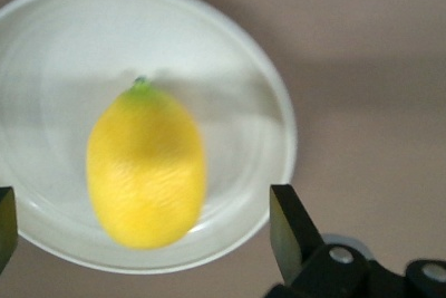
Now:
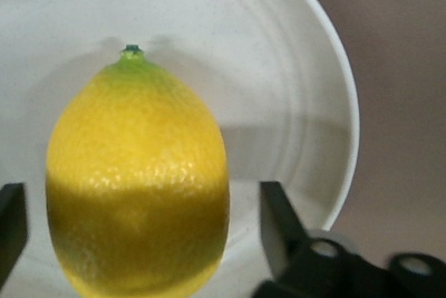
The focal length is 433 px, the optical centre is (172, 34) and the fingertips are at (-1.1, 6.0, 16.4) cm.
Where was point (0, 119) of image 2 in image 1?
[54, 123]
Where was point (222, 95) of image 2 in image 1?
[203, 103]
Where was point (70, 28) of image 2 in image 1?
[101, 63]
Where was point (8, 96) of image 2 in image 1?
[59, 107]
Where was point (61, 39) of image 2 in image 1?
[95, 70]
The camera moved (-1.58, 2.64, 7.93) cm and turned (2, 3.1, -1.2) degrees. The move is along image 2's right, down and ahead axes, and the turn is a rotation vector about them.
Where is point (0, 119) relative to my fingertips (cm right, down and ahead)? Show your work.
Same point in image 1: (54, 123)
Lens distortion: small
Without the rotation = (54, 123) rotated by (-2, -3.1, 1.2) degrees = (25, 138)
Disparity in x = 25 - 0 = 25 px
Pixels from centre = 25 - 172 = -147 px
Depth = (focal length * move right - pixels from centre * move ahead) / disparity = (433 * (-1.58) - (-147) * 7.93) / 25 = (-684.14 - (-1165.71)) / 25 = 481.57 / 25 = 19.3 cm
Right of the camera = (x - centre x) * depth / focal length = (0 - 172) * 19.3 / 433 = -7.7 cm
Down from the camera = (y - centre y) * depth / focal length = (119 - 34) * 19.3 / 433 = 3.8 cm
From the fingertips = (right, down, depth) - fingertips = (-7.7, 3.8, 19.3) - (-1.1, 6.0, 16.4) = (-6.6, -2.2, 2.9) cm
If I closed now, would that point be between the fingertips? no
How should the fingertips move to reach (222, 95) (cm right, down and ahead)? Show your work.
Same point in image 1: (203, 103)
Lens distortion: small
Without the rotation = (203, 103) rotated by (-2, -3.1, 1.2) degrees = (178, 119)
Disparity in x = 178 - 222 = -44 px
Pixels from centre = 178 - 172 = 6 px
Depth = (focal length * move right - pixels from centre * move ahead) / disparity = (433 * (-1.58) - 6 * 7.93) / (-44) = (-684.14 - 47.58) / (-44) = -731.72 / (-44) = 16.6 cm
Right of the camera = (x - centre x) * depth / focal length = (222 - 172) * 16.6 / 433 = 1.9 cm
Down from the camera = (y - centre y) * depth / focal length = (95 - 34) * 16.6 / 433 = 2.3 cm
From the fingertips = (right, down, depth) - fingertips = (1.9, 2.3, 16.6) - (-1.1, 6.0, 16.4) = (3.0, -3.7, 0.2) cm
If I closed now, would that point be between the fingertips? no
